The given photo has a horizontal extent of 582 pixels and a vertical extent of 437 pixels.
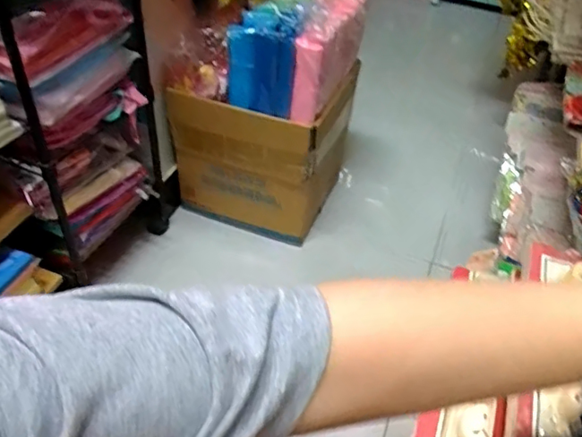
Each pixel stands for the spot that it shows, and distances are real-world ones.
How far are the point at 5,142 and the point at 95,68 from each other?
0.187 meters

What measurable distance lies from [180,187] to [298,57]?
0.489 meters

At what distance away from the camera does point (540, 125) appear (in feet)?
4.249

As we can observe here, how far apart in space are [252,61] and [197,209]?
442 millimetres

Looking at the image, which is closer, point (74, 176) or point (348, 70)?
point (74, 176)

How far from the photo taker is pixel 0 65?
76.6 cm

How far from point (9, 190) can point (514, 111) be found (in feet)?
3.602

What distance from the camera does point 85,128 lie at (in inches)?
35.71

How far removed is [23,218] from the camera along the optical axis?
3.020 ft

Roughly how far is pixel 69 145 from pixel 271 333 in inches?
30.73

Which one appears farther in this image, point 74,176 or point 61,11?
point 74,176

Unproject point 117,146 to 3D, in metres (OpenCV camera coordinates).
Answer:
(-0.332, -0.138, 1.049)

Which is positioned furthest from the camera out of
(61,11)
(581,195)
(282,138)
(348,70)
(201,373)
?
(348,70)

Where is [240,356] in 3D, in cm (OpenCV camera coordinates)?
(-1.9, 5.3, 21.0)

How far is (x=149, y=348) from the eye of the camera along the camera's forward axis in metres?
0.200

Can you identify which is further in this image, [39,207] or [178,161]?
[178,161]

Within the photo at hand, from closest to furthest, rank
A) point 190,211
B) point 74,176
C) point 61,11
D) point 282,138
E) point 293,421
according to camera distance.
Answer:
point 293,421
point 61,11
point 74,176
point 282,138
point 190,211

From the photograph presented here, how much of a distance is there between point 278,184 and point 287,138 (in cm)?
14.0

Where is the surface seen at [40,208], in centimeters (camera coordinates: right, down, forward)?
(-42.6, -1.8, 93.1)

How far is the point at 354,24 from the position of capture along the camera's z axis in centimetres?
108.4

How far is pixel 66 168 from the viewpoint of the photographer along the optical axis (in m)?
0.926

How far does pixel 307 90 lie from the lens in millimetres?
1016

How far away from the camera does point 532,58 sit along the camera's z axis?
1.475 m
